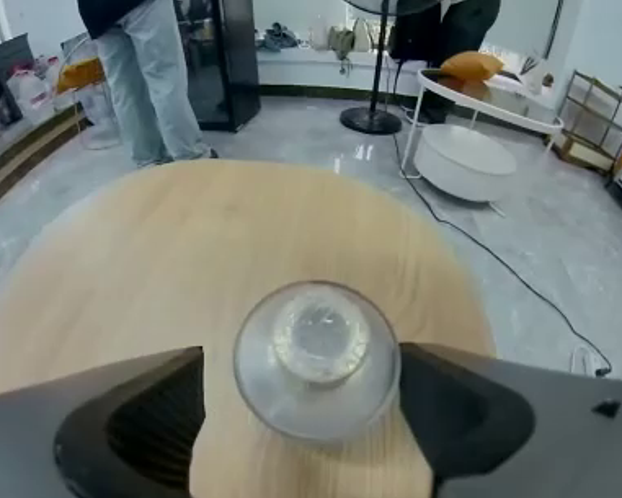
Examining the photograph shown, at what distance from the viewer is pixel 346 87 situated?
1704mm

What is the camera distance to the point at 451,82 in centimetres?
73.6

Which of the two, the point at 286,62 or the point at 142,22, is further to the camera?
the point at 286,62

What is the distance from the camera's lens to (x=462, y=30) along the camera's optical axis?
97.1 cm

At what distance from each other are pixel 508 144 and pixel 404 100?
0.882 metres

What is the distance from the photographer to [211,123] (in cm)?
133.7

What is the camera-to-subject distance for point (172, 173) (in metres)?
0.294

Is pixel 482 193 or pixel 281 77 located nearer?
pixel 482 193

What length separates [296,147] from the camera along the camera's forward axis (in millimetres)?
1247

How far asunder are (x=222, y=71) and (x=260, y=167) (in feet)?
4.006

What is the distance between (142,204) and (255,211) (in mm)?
145

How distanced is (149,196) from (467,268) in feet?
2.950

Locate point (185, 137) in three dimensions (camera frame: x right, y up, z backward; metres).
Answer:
(-0.521, 0.451, -0.885)

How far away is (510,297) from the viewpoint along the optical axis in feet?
2.253

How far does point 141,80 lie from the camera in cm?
72.9

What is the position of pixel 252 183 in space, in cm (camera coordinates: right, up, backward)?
(-7.0, 7.7, -28.2)

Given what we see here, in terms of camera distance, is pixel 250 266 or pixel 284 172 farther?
pixel 284 172
